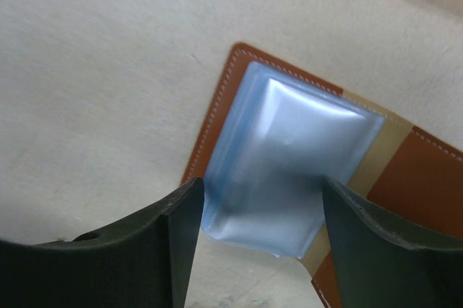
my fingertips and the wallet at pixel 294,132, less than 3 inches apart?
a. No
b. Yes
b
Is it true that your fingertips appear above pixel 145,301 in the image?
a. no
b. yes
b
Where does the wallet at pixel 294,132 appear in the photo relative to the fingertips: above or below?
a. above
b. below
a
